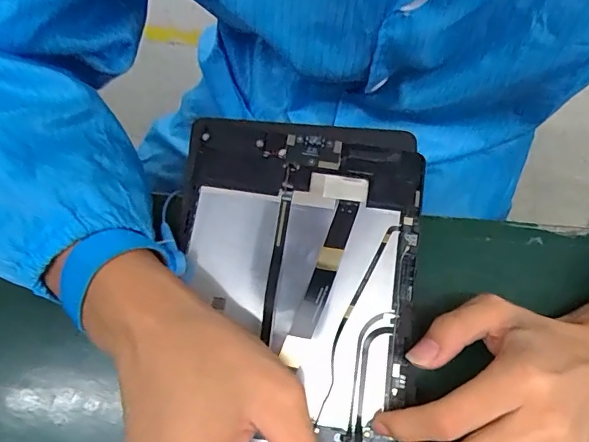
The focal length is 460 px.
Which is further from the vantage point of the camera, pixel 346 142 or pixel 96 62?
pixel 96 62

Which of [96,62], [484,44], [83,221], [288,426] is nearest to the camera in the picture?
[288,426]

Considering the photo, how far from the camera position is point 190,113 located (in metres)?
0.555

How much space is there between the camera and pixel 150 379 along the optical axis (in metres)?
0.213

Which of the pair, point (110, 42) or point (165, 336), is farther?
point (110, 42)

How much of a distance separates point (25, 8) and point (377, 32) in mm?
205

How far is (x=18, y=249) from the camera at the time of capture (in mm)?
250

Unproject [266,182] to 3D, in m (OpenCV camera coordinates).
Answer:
(-0.017, -0.024, 0.307)

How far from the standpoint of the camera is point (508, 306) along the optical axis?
25.5 centimetres

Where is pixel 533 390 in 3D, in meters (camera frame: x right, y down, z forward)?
(0.116, 0.082, 0.207)

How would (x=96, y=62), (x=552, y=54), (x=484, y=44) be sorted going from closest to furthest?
(x=552, y=54)
(x=484, y=44)
(x=96, y=62)

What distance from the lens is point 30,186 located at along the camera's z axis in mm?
250

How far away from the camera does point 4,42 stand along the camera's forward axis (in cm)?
29.5

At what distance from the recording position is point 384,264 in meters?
0.290

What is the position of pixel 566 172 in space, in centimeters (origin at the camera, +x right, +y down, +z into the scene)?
(70.1, -12.5, 114.5)

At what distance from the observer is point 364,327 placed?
0.278 m

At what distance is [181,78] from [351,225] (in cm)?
74.0

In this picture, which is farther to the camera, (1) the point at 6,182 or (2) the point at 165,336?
(1) the point at 6,182

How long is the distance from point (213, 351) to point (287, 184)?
13.2 cm

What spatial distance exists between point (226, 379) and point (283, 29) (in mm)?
213

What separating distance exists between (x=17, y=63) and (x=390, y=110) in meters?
0.273

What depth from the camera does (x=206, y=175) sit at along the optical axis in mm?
311

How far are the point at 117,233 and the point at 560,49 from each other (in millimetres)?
277
